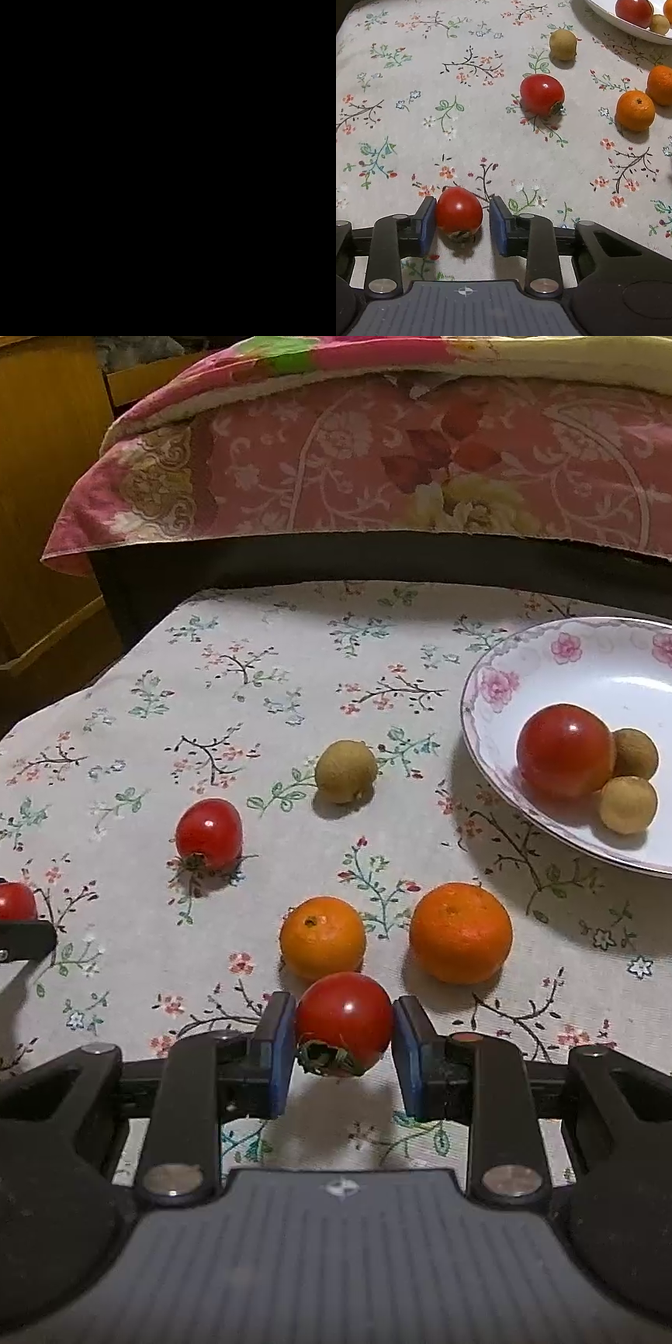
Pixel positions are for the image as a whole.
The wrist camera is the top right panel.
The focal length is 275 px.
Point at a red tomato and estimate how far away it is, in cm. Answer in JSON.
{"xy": [459, 214], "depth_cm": 13.8}
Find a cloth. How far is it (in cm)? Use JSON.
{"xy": [392, 113], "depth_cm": 22.0}
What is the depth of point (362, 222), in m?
0.165
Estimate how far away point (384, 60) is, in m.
0.257
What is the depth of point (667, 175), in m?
0.164
